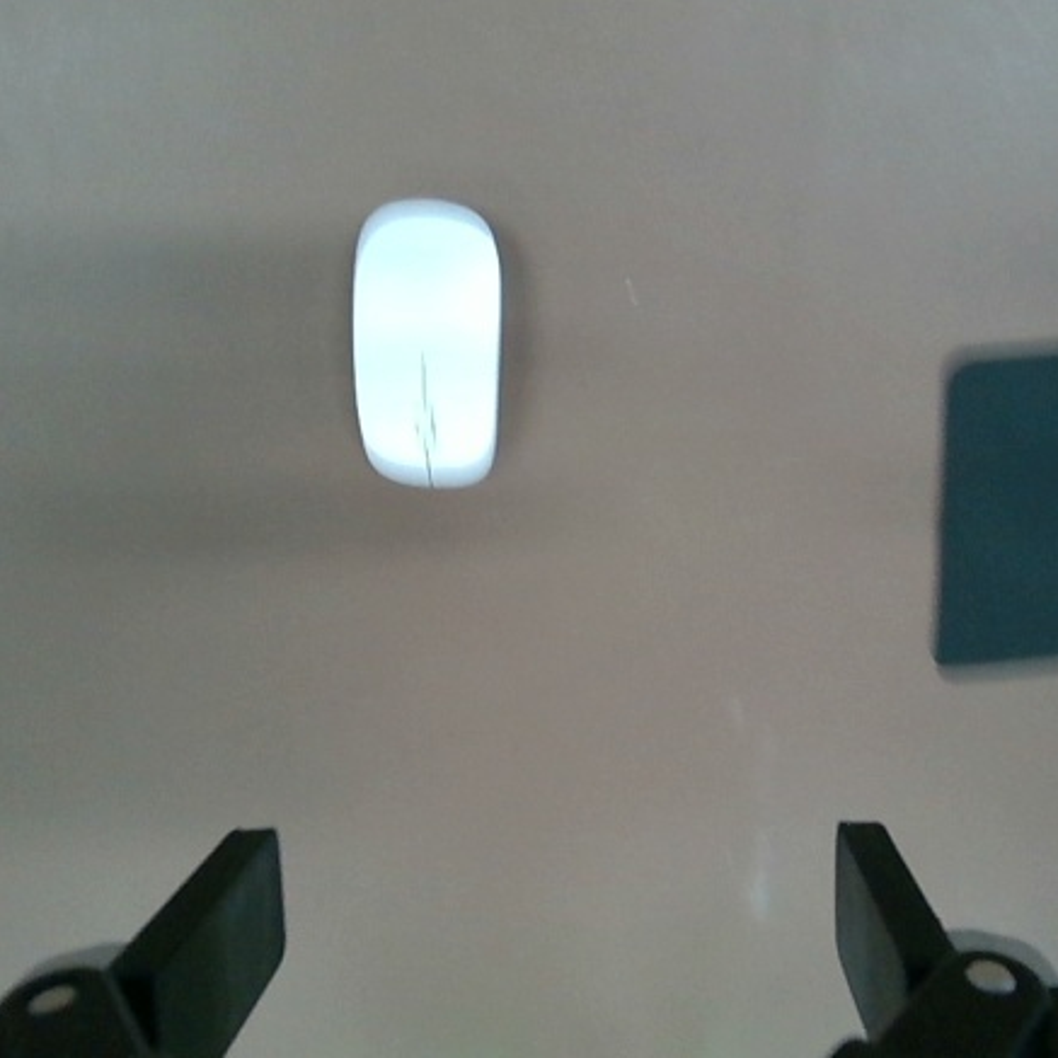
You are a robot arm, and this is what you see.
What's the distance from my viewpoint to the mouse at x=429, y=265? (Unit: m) It's about 0.371m away.
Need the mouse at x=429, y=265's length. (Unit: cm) 12.1cm end to end.
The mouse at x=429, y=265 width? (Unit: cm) Approximately 5.9cm.
